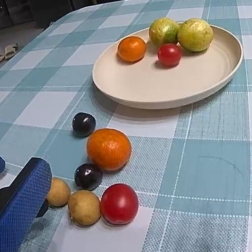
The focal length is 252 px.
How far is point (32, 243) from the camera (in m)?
0.17
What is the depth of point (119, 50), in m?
0.36
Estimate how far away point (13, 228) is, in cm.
7.0
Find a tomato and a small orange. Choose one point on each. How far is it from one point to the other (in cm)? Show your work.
Tomato: pixel (168, 54), depth ≈ 32.3 cm
Small orange: pixel (132, 48), depth ≈ 35.0 cm
Difference across the image ≈ 5.2 cm
Depth difference = 35.0 - 32.3 = 2.7 cm
Straight-line distance = √(difference across the image² + depth difference²) = √(5.2² + 2.7²) = 5.9 cm
